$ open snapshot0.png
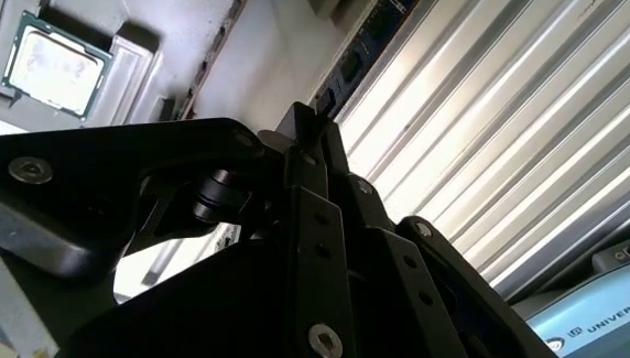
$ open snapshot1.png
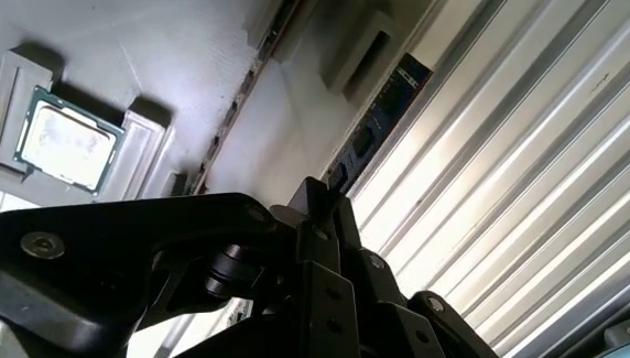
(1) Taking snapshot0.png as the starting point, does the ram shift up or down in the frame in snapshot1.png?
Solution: down
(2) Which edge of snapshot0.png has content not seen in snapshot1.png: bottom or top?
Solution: bottom
